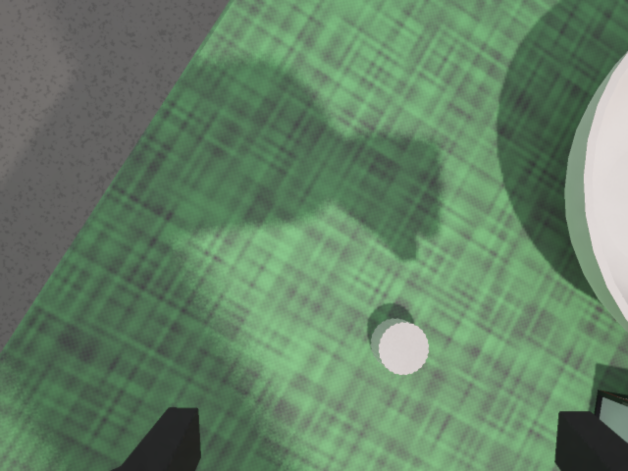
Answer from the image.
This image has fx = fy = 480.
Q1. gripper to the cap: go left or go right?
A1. right

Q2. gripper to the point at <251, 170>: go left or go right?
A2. left

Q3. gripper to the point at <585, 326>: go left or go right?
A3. right

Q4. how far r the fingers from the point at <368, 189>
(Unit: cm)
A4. 10.2 cm

